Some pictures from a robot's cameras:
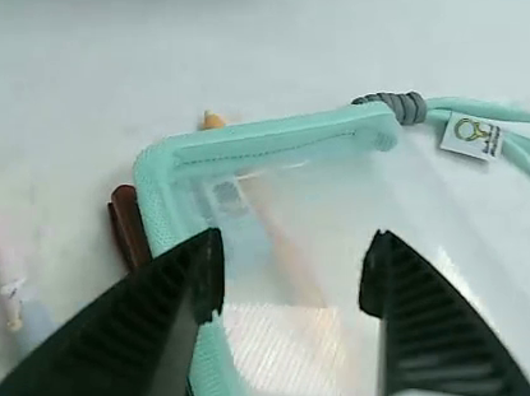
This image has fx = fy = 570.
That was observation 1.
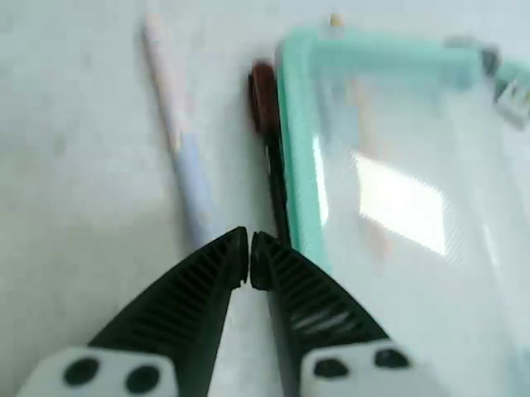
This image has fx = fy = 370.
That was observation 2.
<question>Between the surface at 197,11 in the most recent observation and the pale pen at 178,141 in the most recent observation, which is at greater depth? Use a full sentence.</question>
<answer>In terms of distance to the camera, between the surface at 197,11 in the most recent observation and the pale pen at 178,141 in the most recent observation the larger belongs to the surface at 197,11 in the most recent observation.</answer>
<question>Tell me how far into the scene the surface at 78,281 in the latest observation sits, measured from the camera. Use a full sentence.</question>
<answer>The distance from the camera to the surface at 78,281 in the latest observation is 16.3 centimetres.</answer>
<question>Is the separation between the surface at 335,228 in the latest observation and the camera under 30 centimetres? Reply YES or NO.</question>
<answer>YES</answer>
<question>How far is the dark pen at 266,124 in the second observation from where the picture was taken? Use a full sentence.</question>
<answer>The camera sees the dark pen at 266,124 in the second observation at a depth of 19.2 centimetres.</answer>
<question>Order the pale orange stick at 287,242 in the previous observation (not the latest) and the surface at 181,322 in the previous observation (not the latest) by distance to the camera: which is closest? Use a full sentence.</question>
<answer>Depth-wise, of the pale orange stick at 287,242 in the previous observation (not the latest) and the surface at 181,322 in the previous observation (not the latest), the nearer is the surface at 181,322 in the previous observation (not the latest).</answer>
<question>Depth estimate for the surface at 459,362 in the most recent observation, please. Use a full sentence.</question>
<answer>From the lens, the surface at 459,362 in the most recent observation is about 18.6 centimetres away.</answer>
